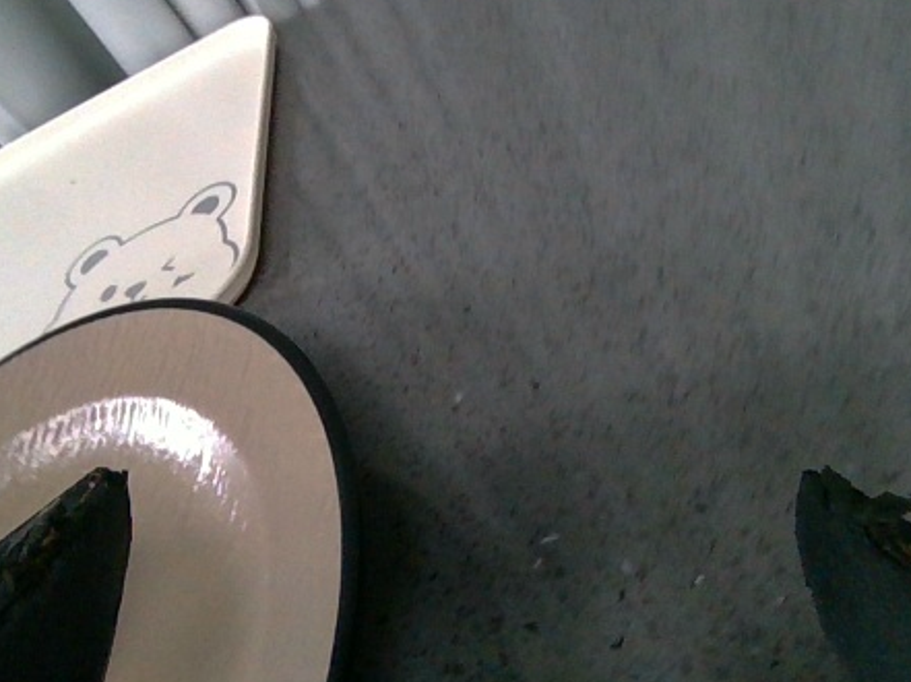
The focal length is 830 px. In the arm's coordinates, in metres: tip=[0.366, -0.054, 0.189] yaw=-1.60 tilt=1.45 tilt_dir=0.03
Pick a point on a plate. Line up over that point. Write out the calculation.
Plate: at (234, 486)
Spot straight below the gripper: below the image
Error right in the image ≈ -0.085 m
Error up in the image ≈ 0.088 m
Image right, in the arm's axes = (cos(yaw), sin(yaw)) = (cos(-1.60), sin(-1.60)) = (-0.029, -1.000)
Image up, in the arm's axes = (-sin(yaw), cos(yaw)) = (1.000, -0.029)
Move = error right * image right + error up * image up = -0.085 * (-0.029, -1.000) + 0.088 * (1.000, -0.029) = (0.090, 0.082) m
Target = tip + move = (0.366, -0.054) + (0.090, 0.082) = (0.456, 0.028) m
Distance to move = sqrt(0.090^2 + 0.082^2) = 0.122 m
Lined up before the move (within 0.02 m)? 0.122 >= 0.02, so no
